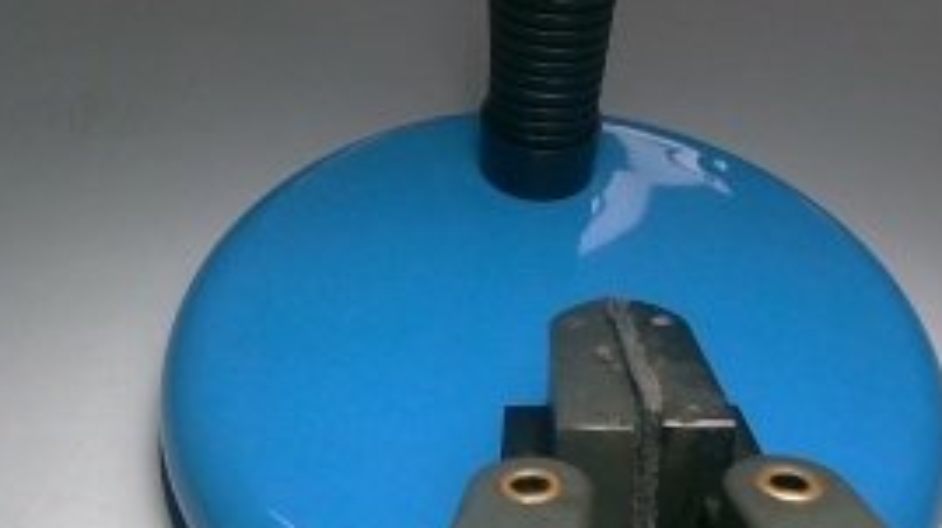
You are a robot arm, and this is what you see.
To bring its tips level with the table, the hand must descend 3.7 cm.
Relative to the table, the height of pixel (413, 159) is 2.6 cm.
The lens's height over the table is 12.0 cm.
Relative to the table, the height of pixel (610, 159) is 2.6 cm.
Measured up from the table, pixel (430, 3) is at 0.0 cm.
